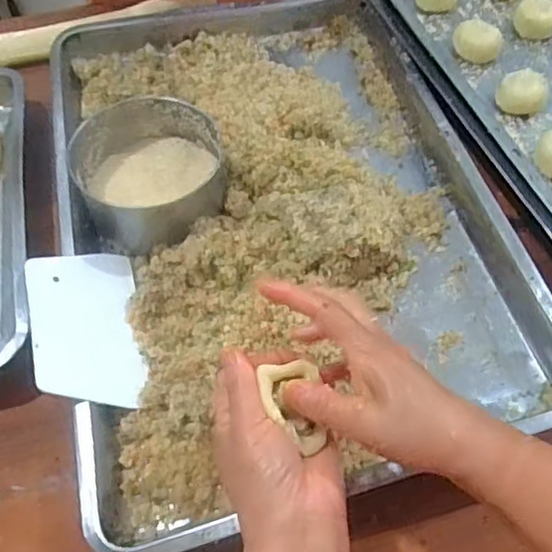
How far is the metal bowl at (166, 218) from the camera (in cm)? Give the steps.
Edges: (142, 96), (142, 254)
Real size ≈ 15.3 cm
Size in the image = 254 - 96 = 158 px
Focal length ≈ 600 px
Distance from the camera = focal length * real size / size in the image = 600 * 15.3 / 158 = 58.1 cm
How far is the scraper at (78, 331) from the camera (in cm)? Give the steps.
Edges: (85, 254), (85, 401)
Real size ≈ 12.5 cm
Size in the image = 401 - 254 = 147 px
Distance from the camera = focal length * real size / size in the image = 600 * 12.5 / 147 = 51.0 cm
